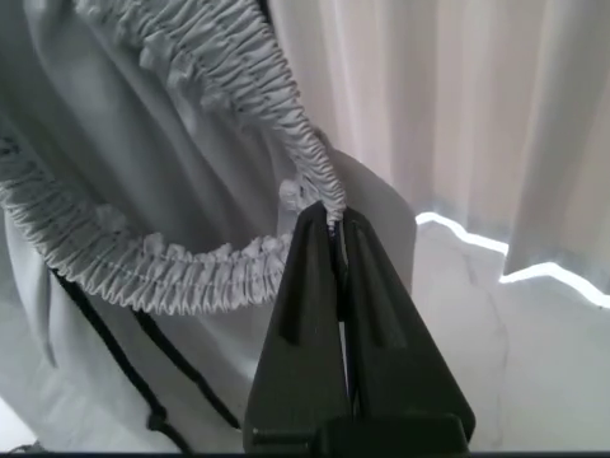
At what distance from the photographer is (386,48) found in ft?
3.656

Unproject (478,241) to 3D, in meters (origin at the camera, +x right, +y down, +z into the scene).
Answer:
(0.561, 0.039, 1.343)

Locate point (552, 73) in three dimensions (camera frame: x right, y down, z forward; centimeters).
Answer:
(52.8, -33.3, 88.2)

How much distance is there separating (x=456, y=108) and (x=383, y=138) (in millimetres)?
296

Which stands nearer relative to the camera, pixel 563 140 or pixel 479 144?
pixel 563 140

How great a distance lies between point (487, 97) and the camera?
1056 mm

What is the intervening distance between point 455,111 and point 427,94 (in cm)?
9.5

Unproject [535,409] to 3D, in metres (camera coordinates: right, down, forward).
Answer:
(0.545, 0.425, 0.974)

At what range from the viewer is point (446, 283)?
1274mm

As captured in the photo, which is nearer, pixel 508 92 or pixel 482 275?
pixel 508 92

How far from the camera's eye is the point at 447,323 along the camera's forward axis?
1.179 m

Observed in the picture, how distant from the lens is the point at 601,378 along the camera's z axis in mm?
990

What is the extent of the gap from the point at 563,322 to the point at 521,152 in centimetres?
47.1

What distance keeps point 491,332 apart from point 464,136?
553mm

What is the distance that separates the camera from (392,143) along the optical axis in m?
1.303

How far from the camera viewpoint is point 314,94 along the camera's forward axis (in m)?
1.497

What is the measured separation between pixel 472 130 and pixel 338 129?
0.565 m

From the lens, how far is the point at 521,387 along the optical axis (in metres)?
1.015

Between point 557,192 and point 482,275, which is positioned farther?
point 482,275

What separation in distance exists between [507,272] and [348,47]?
0.845 metres

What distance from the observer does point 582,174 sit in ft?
3.295
